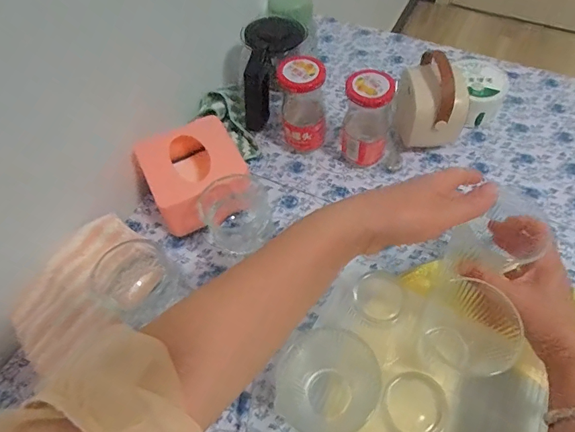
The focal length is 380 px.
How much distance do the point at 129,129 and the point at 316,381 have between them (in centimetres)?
35.7

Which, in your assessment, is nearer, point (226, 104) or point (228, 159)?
point (228, 159)

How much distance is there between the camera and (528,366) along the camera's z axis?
1.127 feet

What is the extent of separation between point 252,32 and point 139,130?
7.67 inches

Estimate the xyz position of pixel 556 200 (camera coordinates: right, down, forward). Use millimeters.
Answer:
(360, -21, 479)

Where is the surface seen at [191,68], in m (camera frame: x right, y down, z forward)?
(-0.129, -0.199, 0.531)

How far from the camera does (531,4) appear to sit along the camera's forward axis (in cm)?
161.4

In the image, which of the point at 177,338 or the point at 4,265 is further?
the point at 4,265

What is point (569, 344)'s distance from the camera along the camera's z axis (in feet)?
0.882

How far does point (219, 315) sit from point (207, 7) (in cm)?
43.6

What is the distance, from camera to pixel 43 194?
0.416 meters

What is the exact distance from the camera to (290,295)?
0.833 feet

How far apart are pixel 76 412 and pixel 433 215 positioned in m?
0.236

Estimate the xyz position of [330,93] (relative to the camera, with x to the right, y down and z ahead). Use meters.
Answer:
(0.072, -0.201, 0.620)

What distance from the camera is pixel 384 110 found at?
1.598 ft

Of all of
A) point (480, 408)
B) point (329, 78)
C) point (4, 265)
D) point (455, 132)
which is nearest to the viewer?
point (480, 408)

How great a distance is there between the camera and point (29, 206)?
40.9 centimetres

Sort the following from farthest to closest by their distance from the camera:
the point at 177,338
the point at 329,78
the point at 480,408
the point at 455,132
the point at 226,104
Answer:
1. the point at 329,78
2. the point at 226,104
3. the point at 455,132
4. the point at 480,408
5. the point at 177,338

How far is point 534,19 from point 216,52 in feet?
5.742

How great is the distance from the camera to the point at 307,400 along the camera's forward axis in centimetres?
34.5

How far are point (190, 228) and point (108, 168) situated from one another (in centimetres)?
11.9

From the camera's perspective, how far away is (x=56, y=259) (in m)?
0.434

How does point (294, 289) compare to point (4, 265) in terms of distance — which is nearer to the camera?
point (294, 289)
